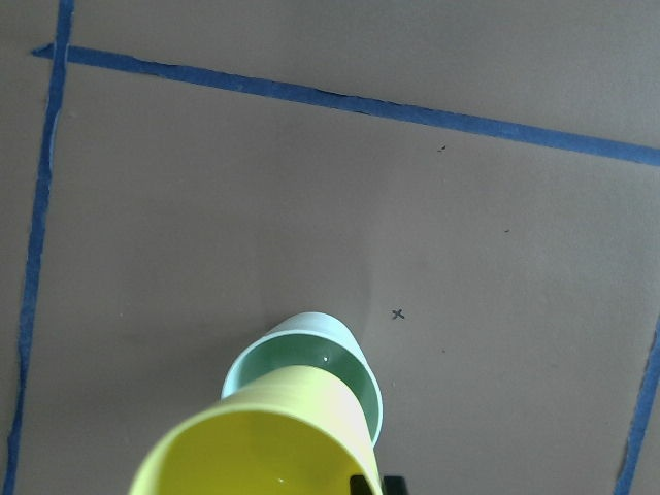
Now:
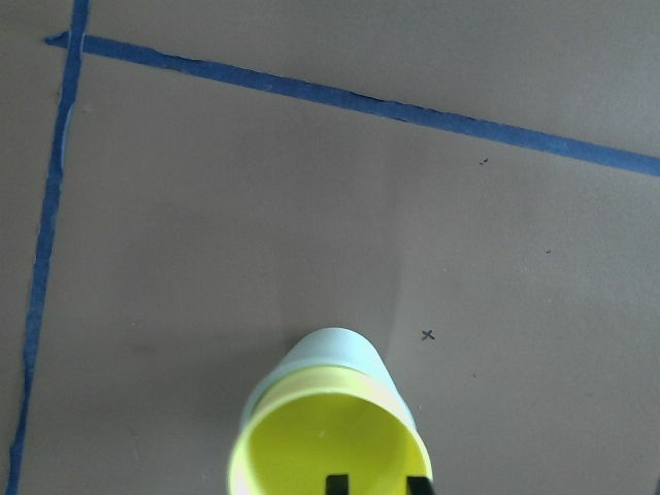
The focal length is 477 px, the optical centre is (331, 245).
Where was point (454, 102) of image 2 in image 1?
[411, 95]
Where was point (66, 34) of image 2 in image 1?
[51, 46]
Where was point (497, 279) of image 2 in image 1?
[460, 259]
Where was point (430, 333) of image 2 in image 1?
[400, 312]
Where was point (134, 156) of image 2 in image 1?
[117, 156]
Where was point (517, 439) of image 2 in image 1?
[487, 411]
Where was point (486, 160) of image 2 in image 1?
[444, 147]
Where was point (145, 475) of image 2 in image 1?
[137, 459]
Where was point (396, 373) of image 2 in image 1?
[370, 352]
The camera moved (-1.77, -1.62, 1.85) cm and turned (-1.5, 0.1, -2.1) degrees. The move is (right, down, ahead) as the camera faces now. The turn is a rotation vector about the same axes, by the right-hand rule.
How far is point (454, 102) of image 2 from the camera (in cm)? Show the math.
In image 1: (411, 95)
Lens distortion: small
Corrected for the turn = (411, 95) rotated by (1.5, -0.1, 2.1) degrees = (417, 84)
Disparity in x = 417 − 454 = -37 px
Pixels from centre = 417 − 331 = 86 px
Depth = (focal length × move right − pixels from centre × move ahead) ÷ disparity = (477 × (-1.77) − 86 × 1.85) ÷ (-37) = (-844.29 − 159.1) ÷ (-37) = -1003.39 ÷ (-37) = 27.1 cm
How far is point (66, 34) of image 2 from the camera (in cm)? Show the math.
In image 1: (51, 46)
Lens distortion: small
Corrected for the turn = (51, 46) rotated by (1.5, -0.1, 2.1) degrees = (54, 21)
Disparity in y = 21 − 34 = -13 px
Pixels from centre = 21 − 245 = -224 px
Depth = (focal length × move down − pixels from centre × move ahead) ÷ disparity = (477 × (-1.62) − (-224) × 1.85) ÷ (-13) = (-772.74 − (-414.4)) ÷ (-13) = -358.34 ÷ (-13) = 27.6 cm
